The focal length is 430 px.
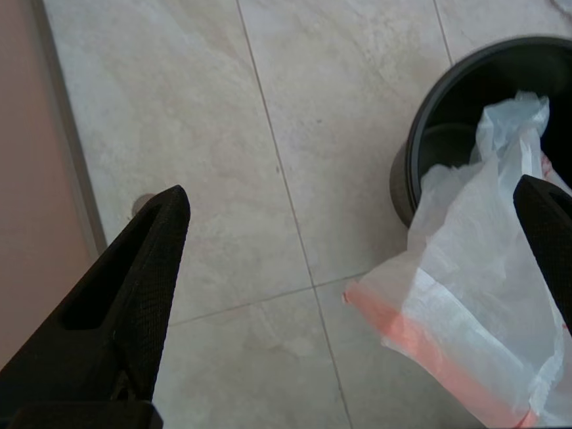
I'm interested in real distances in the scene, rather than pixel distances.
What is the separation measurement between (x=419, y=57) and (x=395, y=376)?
514 mm

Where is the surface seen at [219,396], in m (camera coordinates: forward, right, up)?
(0.696, -0.107, -0.295)

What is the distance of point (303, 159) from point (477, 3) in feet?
1.24

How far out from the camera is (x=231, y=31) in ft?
2.29

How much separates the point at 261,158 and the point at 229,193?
0.253 ft

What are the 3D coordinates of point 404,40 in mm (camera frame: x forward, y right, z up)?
(670, 191, 281)

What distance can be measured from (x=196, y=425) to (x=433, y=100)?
61.7cm

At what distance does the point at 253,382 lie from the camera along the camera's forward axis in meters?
0.69

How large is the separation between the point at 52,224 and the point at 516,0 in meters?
0.78

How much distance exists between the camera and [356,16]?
68.3 cm

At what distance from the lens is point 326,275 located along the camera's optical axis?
0.68 meters

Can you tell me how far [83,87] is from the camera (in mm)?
719

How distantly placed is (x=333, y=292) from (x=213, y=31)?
466 mm

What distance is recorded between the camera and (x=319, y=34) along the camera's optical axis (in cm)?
68.7

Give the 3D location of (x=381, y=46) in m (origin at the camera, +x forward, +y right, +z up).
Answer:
(0.675, 0.154, 0.272)

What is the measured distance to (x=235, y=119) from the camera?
0.69 m

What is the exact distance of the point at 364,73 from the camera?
2.218ft

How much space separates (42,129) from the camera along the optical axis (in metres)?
0.64
